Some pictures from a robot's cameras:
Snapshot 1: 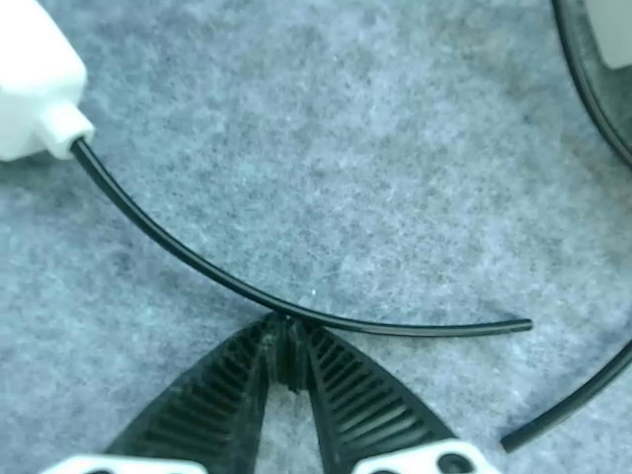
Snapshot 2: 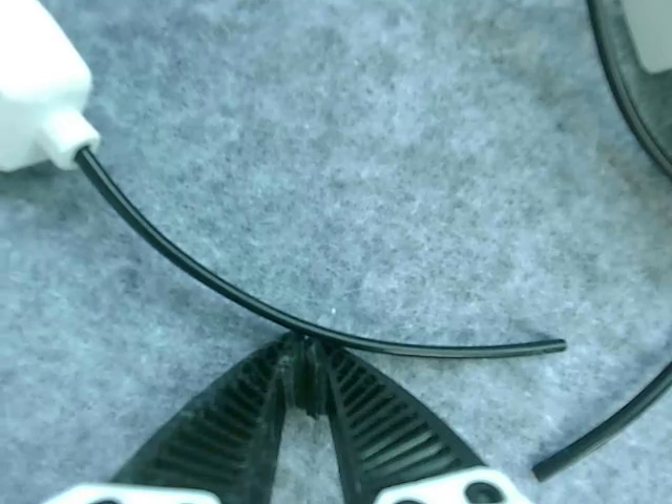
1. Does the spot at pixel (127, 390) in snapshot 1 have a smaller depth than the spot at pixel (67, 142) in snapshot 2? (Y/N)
N
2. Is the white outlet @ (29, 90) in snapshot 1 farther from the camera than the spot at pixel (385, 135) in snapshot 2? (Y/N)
N
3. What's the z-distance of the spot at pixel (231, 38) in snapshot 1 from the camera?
About 12.4 cm
